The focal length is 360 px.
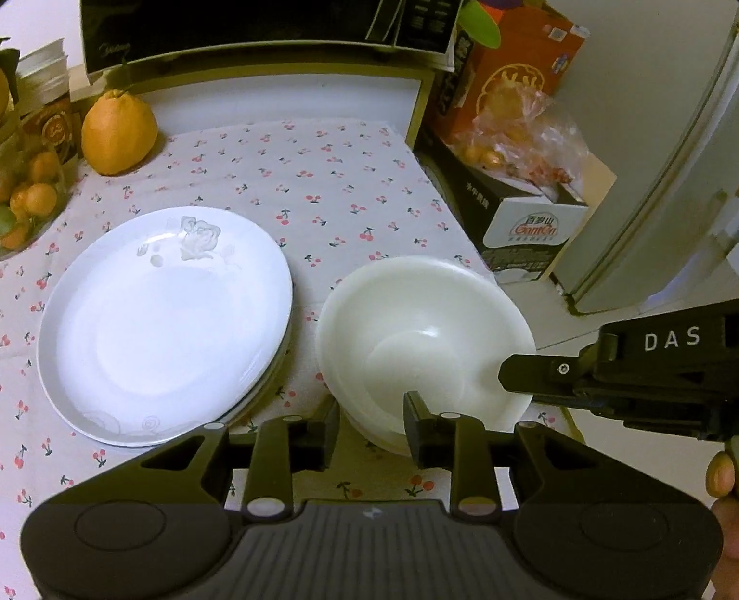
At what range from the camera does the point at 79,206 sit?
26.8 centimetres

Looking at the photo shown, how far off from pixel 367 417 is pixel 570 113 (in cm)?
73.4

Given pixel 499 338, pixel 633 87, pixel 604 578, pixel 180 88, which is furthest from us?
pixel 633 87

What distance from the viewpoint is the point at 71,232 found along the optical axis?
247 mm

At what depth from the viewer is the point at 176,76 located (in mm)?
327

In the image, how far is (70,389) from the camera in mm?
150

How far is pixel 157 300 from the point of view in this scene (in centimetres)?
21.8

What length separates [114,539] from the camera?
3.9 cm

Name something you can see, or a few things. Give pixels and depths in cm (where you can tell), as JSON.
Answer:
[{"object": "cherry-print tablecloth", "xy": [326, 185], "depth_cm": 34.1}, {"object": "fridge", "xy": [671, 175]}, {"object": "black microwave", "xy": [258, 26], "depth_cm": 28.3}]

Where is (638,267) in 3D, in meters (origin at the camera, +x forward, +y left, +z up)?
(0.611, -0.572, 0.078)

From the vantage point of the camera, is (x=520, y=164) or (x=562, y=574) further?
(x=520, y=164)

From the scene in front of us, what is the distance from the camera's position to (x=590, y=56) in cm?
47.4

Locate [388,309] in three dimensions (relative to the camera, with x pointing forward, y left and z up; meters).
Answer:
(0.206, -0.011, -0.005)

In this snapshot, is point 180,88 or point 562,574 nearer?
point 562,574

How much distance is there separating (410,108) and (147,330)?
457mm

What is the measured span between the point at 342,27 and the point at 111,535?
0.436 metres

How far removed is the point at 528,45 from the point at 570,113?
0.634 ft

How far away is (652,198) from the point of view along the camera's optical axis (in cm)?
47.9
